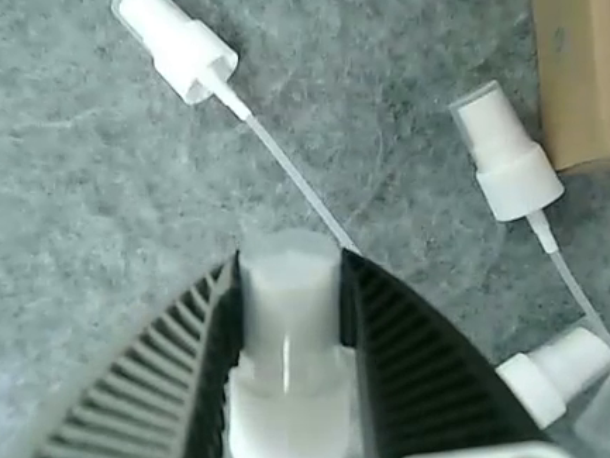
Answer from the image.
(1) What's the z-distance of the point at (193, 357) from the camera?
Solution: roughly 0.103 metres
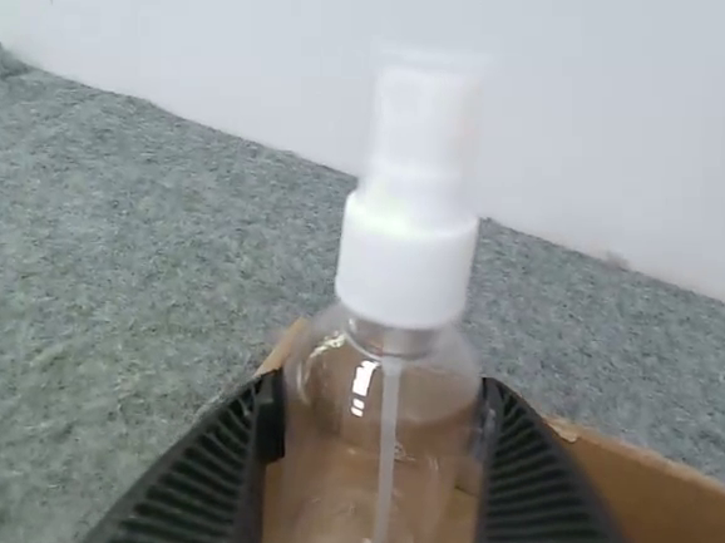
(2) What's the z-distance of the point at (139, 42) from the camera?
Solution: roughly 0.386 metres
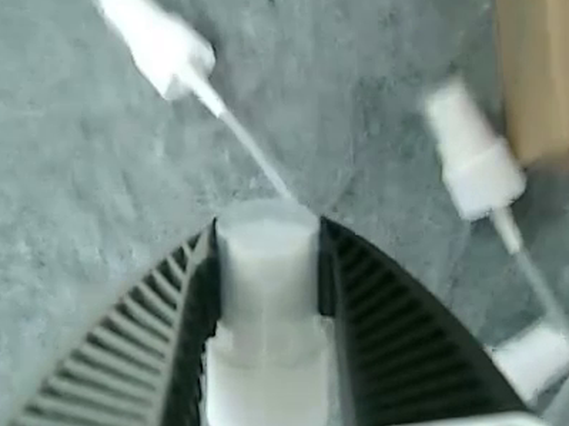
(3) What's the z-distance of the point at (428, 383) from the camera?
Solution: roughly 0.092 metres
